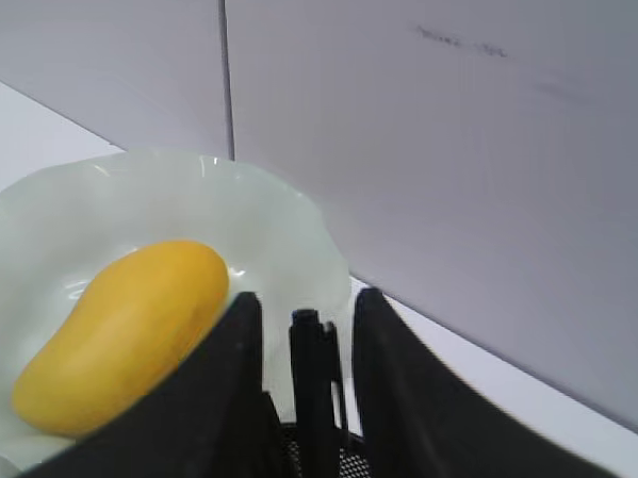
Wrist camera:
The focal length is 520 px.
The straight-line distance between the spot at x=96, y=341 and the pen holder at pixel x=353, y=471 is 12.6 centimetres.
In this photo, of the spot at x=585, y=186 and the spot at x=481, y=311, the one closer to the camera is the spot at x=585, y=186.
Along the optical axis, the spot at x=105, y=191 lies beyond the spot at x=96, y=341 by 9.7 centimetres.
Along the camera's viewing axis, the pen holder at pixel x=353, y=471 is 21.9 centimetres out.
